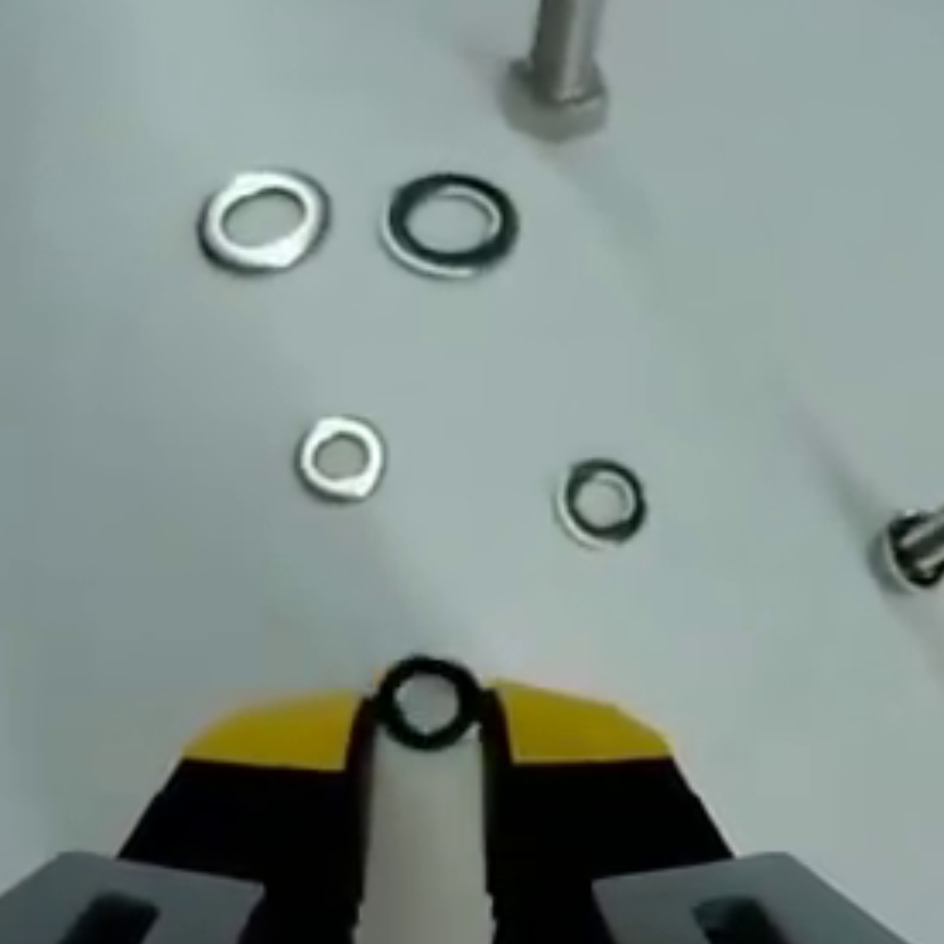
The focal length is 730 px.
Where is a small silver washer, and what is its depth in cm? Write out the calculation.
Position in the image: (340, 429)
Edges: (299, 460), (384, 460)
Apparent span = 384 - 299 = 85 px
True span ~ 1.8 cm
Distance from the camera = focal length * true span / apparent span = 730 * 1.8 / 85 = 15.5 cm
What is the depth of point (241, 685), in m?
0.129
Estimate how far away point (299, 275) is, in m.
0.181
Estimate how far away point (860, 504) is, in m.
0.141
